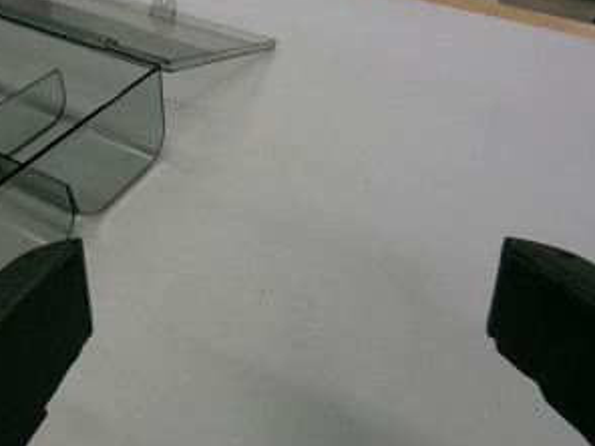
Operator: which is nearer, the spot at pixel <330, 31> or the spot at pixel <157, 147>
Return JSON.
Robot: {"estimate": "spot at pixel <157, 147>"}
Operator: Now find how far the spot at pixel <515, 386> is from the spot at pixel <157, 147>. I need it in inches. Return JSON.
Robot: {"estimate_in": 6.7}
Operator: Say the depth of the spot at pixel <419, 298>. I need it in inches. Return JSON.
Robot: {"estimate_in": 6.6}
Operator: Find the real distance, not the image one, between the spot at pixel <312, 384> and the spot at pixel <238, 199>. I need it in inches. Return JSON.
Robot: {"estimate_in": 3.4}
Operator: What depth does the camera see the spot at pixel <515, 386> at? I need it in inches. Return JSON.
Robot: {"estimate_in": 5.9}
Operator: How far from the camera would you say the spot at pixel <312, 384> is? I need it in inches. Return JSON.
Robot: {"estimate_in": 5.5}
